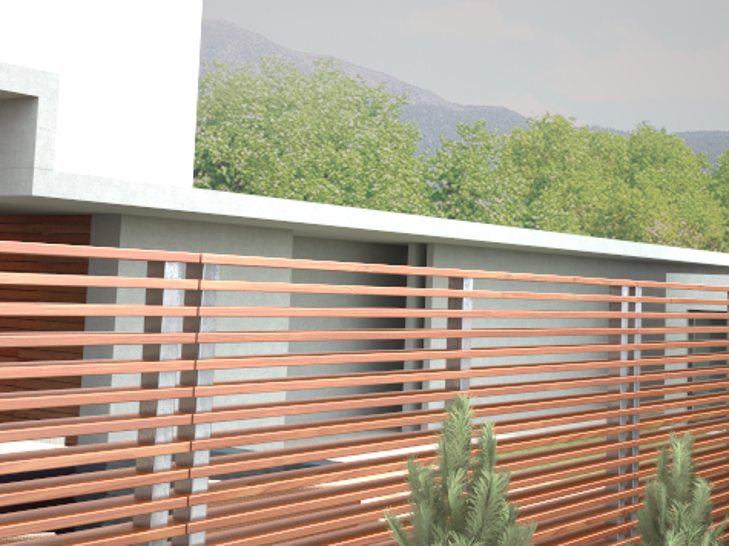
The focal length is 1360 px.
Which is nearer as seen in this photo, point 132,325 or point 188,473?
point 188,473

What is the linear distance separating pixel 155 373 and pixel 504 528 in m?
1.19

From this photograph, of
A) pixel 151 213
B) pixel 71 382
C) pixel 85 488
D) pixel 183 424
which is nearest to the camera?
pixel 85 488

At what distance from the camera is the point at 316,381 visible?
16.3ft

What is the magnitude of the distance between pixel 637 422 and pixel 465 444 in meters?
3.49

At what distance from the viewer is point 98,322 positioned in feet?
51.5

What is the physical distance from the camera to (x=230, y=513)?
4.64m

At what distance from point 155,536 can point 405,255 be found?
19.3m

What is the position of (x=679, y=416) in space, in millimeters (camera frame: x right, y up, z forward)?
(1836, -829, 8064)

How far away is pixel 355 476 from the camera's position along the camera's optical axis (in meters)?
5.19

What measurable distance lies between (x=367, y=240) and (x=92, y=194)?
866cm

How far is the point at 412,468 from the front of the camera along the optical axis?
433 centimetres

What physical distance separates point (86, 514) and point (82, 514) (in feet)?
0.07

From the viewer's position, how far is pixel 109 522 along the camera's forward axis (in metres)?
9.39

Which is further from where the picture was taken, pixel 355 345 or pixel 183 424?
pixel 355 345

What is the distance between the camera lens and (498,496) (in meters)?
4.22

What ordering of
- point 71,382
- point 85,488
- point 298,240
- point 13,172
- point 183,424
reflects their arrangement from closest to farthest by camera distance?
1. point 85,488
2. point 183,424
3. point 13,172
4. point 71,382
5. point 298,240

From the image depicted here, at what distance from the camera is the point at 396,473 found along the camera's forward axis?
415 inches

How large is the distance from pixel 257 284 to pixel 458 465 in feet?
3.05

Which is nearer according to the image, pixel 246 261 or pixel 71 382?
pixel 246 261

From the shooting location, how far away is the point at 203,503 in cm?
446

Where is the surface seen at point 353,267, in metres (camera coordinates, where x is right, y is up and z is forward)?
(-0.04, 0.02, 5.14)

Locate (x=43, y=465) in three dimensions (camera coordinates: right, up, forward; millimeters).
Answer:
(-902, -536, 3881)
